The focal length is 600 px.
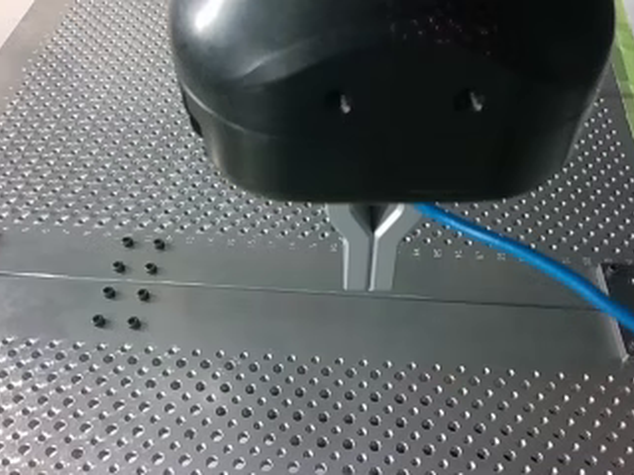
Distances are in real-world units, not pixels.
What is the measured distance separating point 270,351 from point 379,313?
10.2 centimetres

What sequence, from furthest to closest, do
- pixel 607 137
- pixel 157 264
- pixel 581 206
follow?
pixel 607 137 > pixel 581 206 > pixel 157 264

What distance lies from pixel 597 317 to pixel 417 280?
0.159 m

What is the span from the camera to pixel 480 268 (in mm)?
562

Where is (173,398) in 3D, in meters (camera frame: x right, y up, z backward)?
(-0.113, -0.127, -0.473)

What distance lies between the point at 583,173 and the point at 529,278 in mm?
168

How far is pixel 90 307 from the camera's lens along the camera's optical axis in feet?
1.738

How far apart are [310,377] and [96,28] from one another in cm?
60.3

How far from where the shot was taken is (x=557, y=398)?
1.560ft

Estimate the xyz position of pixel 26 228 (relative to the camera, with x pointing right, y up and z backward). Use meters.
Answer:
(-0.282, 0.008, -0.591)

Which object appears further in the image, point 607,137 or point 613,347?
point 607,137

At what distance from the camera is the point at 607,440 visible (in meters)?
0.453

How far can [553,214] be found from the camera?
60.8 cm

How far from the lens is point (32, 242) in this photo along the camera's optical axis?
579 mm

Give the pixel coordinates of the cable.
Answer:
(585,291)

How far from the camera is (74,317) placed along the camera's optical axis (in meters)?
0.522

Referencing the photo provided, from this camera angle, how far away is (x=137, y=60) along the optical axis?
0.783 meters

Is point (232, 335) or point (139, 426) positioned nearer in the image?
point (139, 426)
